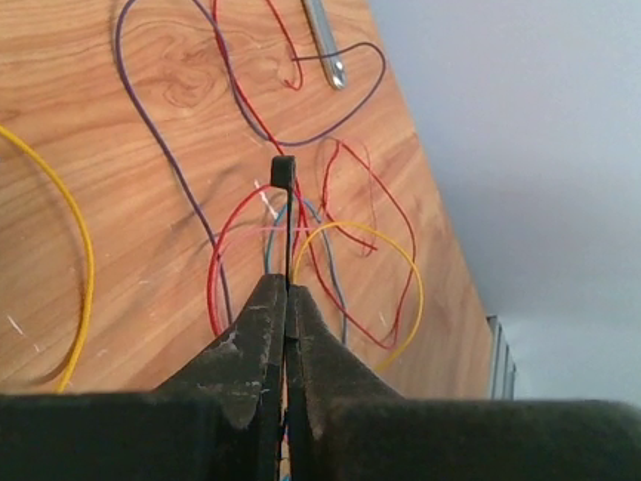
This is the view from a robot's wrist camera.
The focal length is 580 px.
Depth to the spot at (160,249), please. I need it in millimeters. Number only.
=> 216
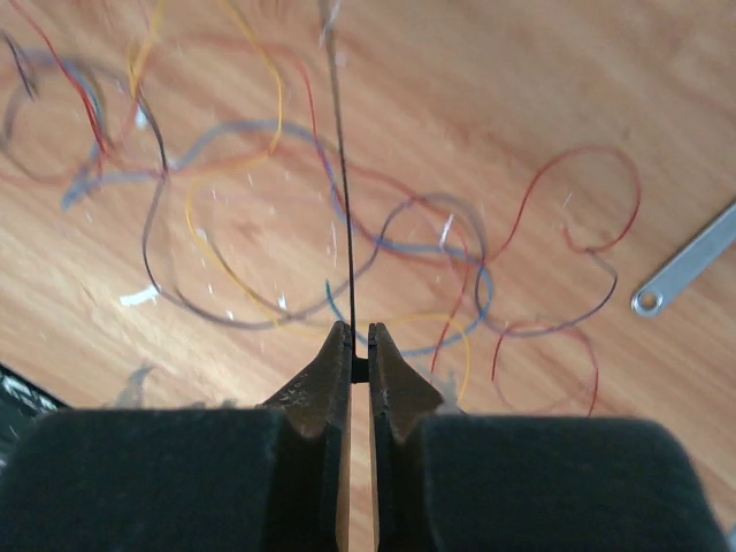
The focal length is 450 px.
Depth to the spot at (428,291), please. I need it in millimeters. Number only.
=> 367
